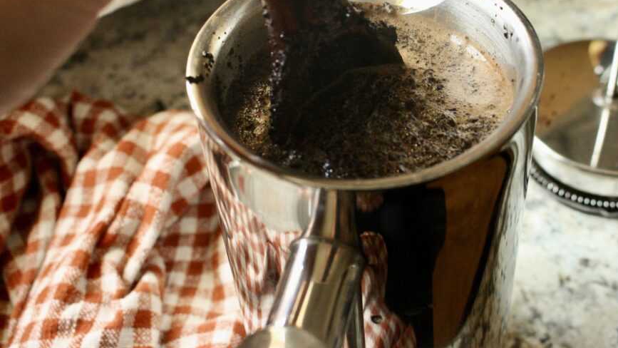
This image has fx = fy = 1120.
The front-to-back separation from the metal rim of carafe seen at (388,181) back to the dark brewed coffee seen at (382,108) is six centimetres.
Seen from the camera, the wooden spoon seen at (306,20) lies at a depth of thirty-nine centimetres.
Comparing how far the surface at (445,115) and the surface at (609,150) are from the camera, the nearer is the surface at (445,115).
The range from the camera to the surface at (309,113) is forty centimetres.
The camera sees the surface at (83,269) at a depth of fifty-one centimetres.
